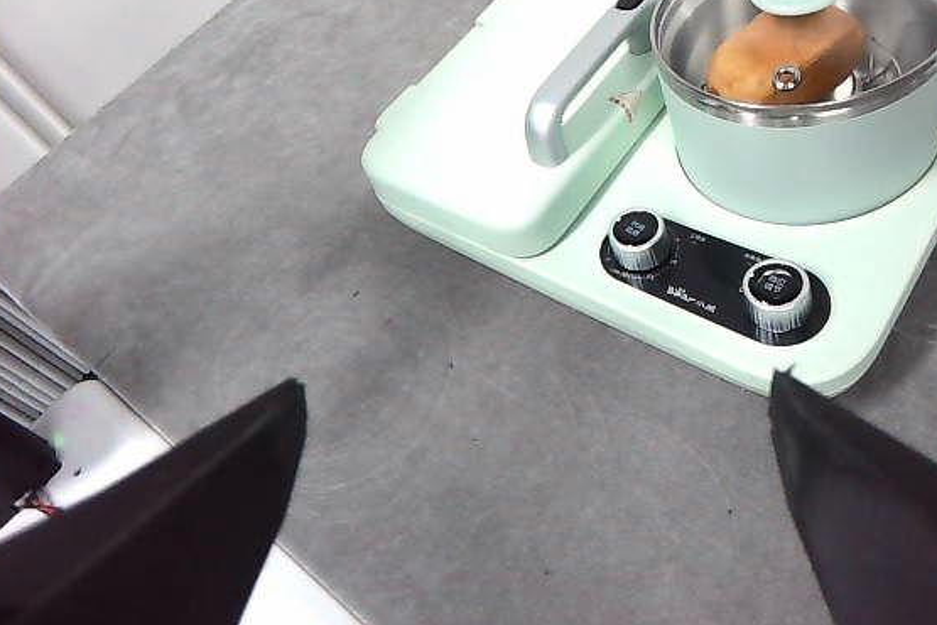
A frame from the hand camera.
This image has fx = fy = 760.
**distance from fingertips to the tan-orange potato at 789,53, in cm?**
Roughly 32.6 cm.

